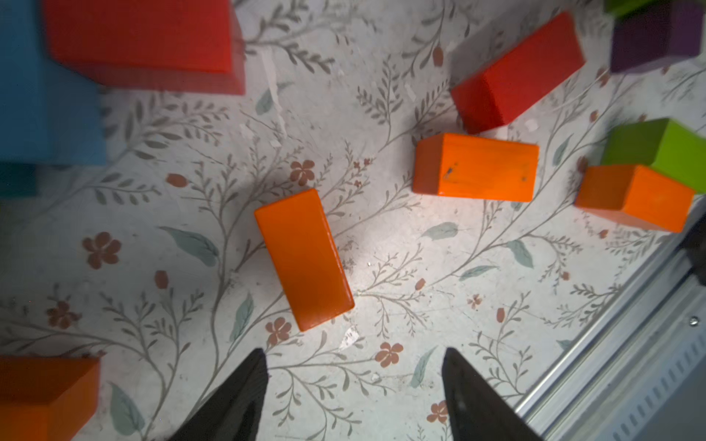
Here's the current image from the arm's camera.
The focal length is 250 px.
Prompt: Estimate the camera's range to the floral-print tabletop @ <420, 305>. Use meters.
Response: 0.162 m.

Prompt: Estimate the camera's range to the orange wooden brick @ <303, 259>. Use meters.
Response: 0.112 m.

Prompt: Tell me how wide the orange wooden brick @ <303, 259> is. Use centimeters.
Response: 2.8 cm.

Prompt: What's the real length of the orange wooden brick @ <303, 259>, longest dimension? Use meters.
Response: 0.058 m.

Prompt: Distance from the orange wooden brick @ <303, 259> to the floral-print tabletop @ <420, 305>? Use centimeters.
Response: 9.1 cm.

